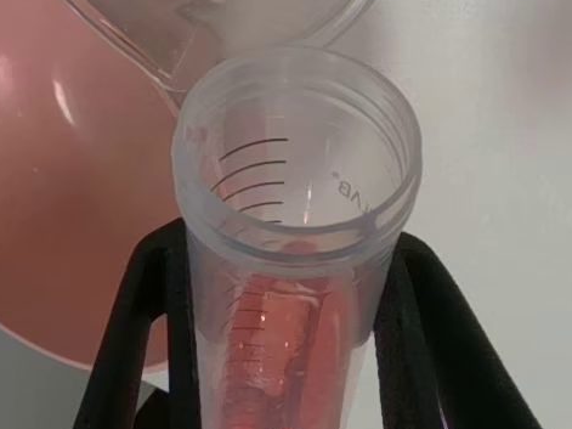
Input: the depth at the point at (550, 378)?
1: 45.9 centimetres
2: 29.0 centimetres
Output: 2
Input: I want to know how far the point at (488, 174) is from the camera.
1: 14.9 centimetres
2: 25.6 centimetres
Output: 2
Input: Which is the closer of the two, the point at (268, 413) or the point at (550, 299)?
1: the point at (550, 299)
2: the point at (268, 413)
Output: 2
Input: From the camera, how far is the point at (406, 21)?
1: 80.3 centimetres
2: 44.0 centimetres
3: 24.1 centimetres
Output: 3
